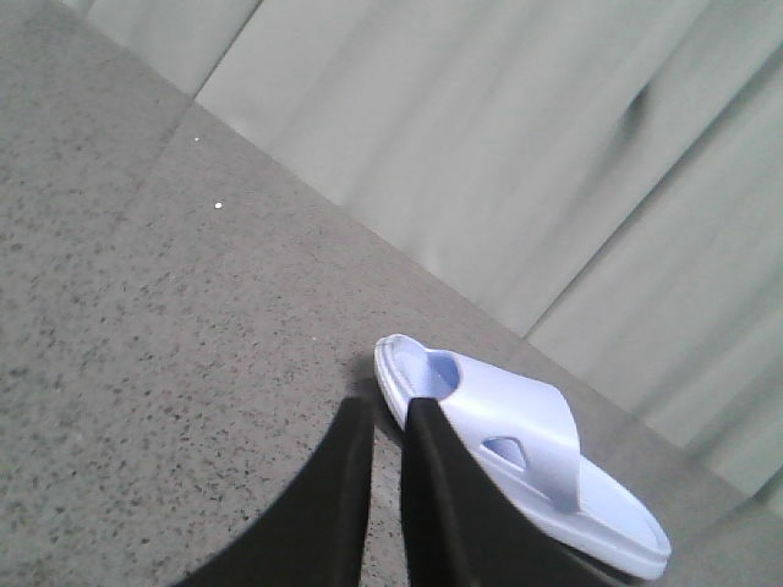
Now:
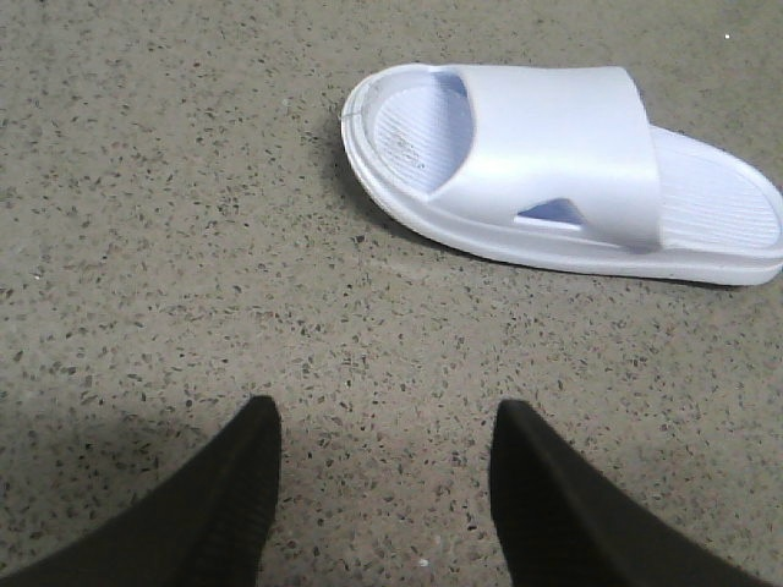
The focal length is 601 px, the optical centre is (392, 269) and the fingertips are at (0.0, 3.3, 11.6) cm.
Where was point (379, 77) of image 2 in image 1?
[400, 335]
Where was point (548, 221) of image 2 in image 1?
[502, 458]
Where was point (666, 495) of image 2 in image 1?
out of view
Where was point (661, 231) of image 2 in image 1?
[578, 493]
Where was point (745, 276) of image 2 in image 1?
[636, 564]
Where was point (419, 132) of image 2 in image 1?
[414, 380]
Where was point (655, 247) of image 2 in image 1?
[572, 507]
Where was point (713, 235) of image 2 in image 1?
[611, 522]
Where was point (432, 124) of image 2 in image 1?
[422, 381]
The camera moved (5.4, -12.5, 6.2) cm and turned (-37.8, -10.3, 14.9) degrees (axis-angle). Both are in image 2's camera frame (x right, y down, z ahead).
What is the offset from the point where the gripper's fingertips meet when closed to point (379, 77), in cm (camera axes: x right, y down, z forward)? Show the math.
Same point in image 1: (400, 335)
Lens distortion: small
Without the rotation = (400, 335) rotated by (37.8, 10.3, -14.9) degrees = (483, -122)
Shift in y = -122 - 77 = -199 px
Pixels from centre = -122 - 269 = -391 px
Depth = (focal length * move down - pixels from centre * move ahead) / shift = (601 * (-12.5) - (-391) * 6.2) / (-199) = (-7512.5 - (-2424.2)) / (-199) = -5088.3 / (-199) = 25.6 cm
Right of the camera = (x - centre x) * depth / focal length = (379 - 392) * 25.6 / 601 = -0.6 cm
Down from the camera = (y - centre y) * depth / focal length = (77 - 269) * 25.6 / 601 = -8.2 cm
From the fingertips = (right, down, depth) - fingertips = (-0.6, -8.2, 25.6) - (0.0, 3.3, 11.6) = (-0.6, -11.5, 14.0) cm
Would the fingertips close on that exact spot? no
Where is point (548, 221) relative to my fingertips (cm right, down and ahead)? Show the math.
Same point in image 1: (502, 458)
Lens distortion: small
Without the rotation = (502, 458) rotated by (37.8, 10.3, -14.9) degrees = (621, -7)
Shift in y = -7 - 221 = -228 px
Pixels from centre = -7 - 269 = -276 px
Depth = (focal length * move down - pixels from centre * move ahead) / shift = (601 * (-12.5) - (-276) * 6.2) / (-228) = (-7512.5 - (-1711.2)) / (-228) = -5801.3 / (-228) = 25.4 cm
Right of the camera = (x - centre x) * depth / focal length = (548 - 392) * 25.4 / 601 = 6.6 cm
Down from the camera = (y - centre y) * depth / focal length = (221 - 269) * 25.4 / 601 = -2.0 cm
From the fingertips = (right, down, depth) - fingertips = (6.6, -2.0, 25.4) - (0.0, 3.3, 11.6) = (6.6, -5.3, 13.8) cm
Would the fingertips close on that exact spot? no
